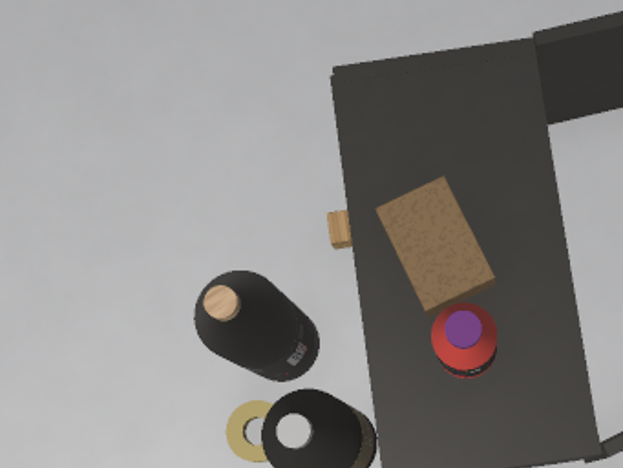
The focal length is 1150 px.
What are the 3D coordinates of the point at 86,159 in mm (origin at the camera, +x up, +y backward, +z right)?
(88, -1437, -267)

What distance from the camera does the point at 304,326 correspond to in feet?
4.056

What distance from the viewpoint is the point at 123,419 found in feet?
4.463

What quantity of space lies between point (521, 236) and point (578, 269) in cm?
28.2

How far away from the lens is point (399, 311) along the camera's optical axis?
1.064m

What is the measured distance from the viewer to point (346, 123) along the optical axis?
43.77 inches

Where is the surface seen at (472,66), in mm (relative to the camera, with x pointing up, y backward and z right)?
(161, -1105, 155)

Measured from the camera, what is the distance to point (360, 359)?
133.3 centimetres

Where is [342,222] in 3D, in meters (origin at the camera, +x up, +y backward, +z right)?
(0.014, -1.334, 0.036)

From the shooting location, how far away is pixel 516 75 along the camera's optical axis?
3.597 ft

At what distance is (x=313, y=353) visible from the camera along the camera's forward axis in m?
1.312

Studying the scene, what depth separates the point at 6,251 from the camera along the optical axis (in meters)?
1.427

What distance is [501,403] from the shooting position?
103.1cm
